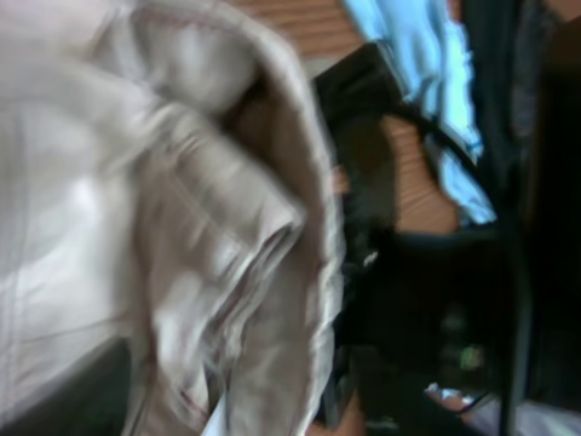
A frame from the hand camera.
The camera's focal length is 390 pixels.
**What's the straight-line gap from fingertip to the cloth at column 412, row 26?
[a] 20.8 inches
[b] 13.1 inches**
[b] 13.1 inches

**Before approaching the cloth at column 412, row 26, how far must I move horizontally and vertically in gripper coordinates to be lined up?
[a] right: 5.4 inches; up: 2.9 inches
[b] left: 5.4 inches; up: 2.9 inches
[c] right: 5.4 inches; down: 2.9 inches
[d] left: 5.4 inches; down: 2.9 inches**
[a] right: 5.4 inches; up: 2.9 inches

